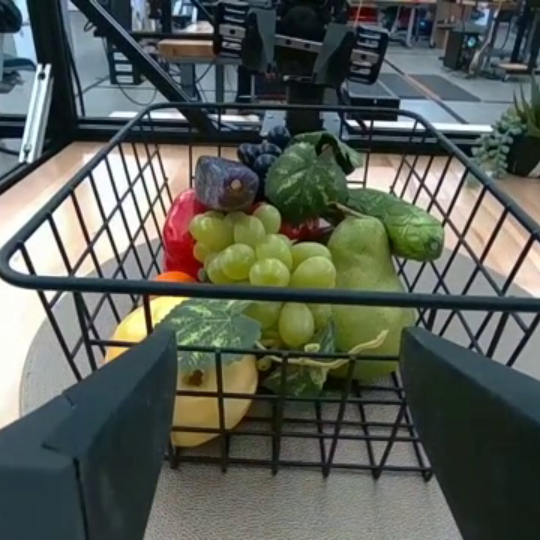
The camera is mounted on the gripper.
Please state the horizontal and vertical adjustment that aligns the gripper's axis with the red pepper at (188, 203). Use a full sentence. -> The sideways and vertical offset from the gripper's axis to the red pepper at (188, 203) is 2.3 inches left and 1.1 inches down.
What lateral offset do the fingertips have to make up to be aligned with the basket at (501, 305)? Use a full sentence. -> The off-center distance of the basket from the gripper centerline is 2.8 inches right.
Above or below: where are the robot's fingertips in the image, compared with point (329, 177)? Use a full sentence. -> The robot's fingertips appear below point (329, 177) in the image.
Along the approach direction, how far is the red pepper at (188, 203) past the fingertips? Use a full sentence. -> Only counting the approach direction, the red pepper at (188, 203) is forward of the fingertip plane by 10.3 inches.
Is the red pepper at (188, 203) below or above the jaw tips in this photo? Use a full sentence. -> The red pepper at (188, 203) appears above the jaw tips in the photo.
